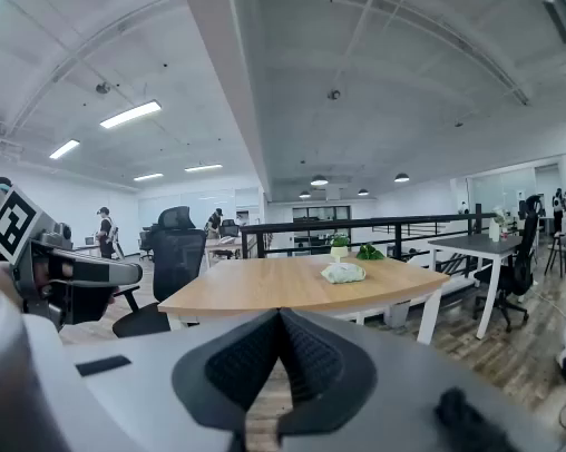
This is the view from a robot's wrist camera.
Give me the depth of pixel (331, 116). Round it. 11 feet
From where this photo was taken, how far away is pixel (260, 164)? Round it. 10 feet
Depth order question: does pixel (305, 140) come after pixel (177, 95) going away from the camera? yep
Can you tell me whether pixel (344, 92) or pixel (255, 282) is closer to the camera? pixel (255, 282)
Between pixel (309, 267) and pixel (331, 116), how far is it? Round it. 12 feet
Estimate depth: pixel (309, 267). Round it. 3 feet
